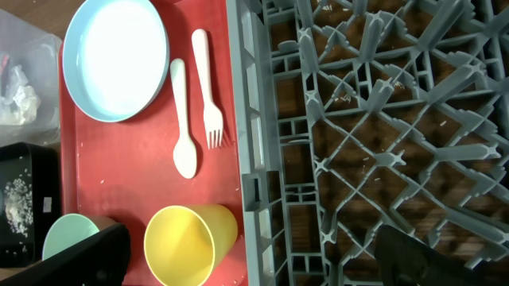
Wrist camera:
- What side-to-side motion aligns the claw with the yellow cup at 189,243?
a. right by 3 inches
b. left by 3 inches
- b
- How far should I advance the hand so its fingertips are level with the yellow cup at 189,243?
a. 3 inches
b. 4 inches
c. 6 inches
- c
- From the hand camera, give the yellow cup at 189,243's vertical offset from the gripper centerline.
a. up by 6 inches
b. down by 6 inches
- b
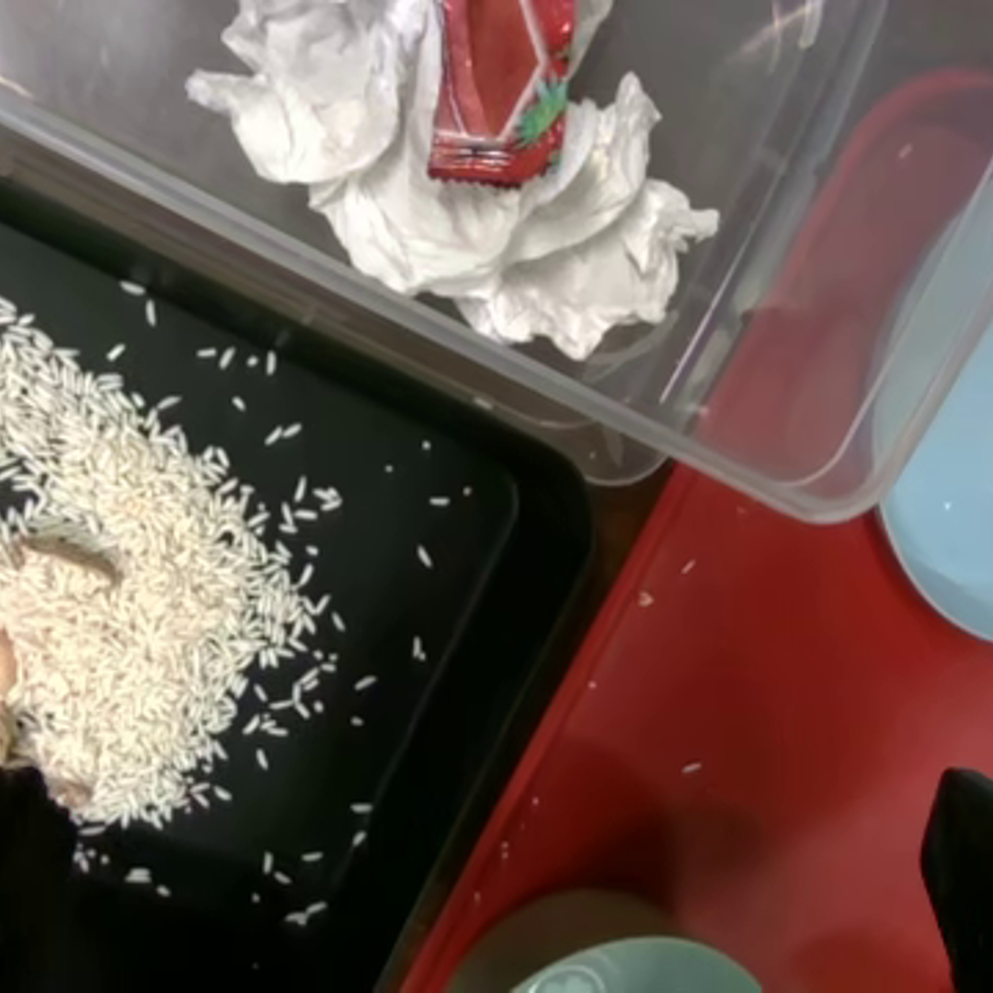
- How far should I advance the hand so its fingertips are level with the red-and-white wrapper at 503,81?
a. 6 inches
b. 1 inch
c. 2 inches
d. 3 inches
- a
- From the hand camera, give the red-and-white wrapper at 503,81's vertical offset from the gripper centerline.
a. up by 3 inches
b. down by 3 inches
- a
